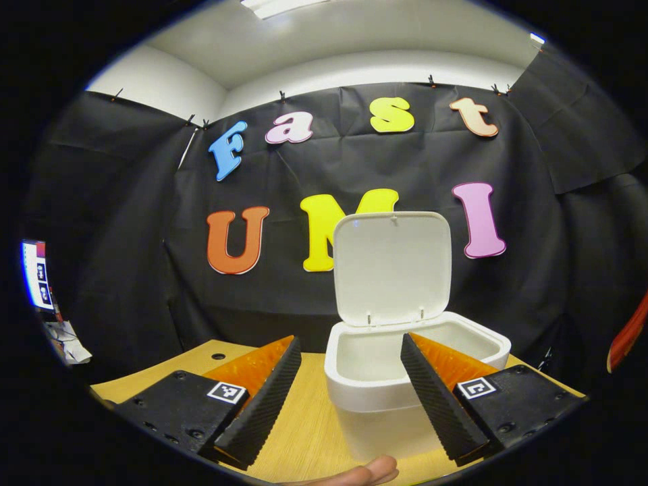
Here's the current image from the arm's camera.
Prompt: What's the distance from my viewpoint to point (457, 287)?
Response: 0.546 m.

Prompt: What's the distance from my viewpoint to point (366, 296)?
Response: 0.289 m.

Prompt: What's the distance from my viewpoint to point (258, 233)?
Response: 0.737 m.

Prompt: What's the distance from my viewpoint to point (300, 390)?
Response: 0.397 m.

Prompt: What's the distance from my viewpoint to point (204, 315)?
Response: 0.736 m.

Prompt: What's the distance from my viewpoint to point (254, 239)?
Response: 0.733 m.

